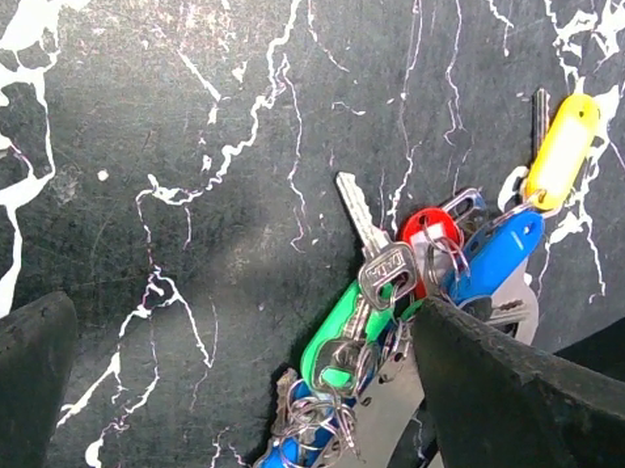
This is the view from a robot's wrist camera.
Would a sideways shift to the camera's left take the gripper away from or toward the silver key located at (387,268)?

away from

A pointer held at the yellow key located at (561,155) should indicate the silver key located at (387,268). Which way in the image does it aim horizontally, right or left?

left

Reading the photo row by row from the top, which of the silver key located at (387,268) or the yellow key located at (561,155) would you reach first?

the yellow key

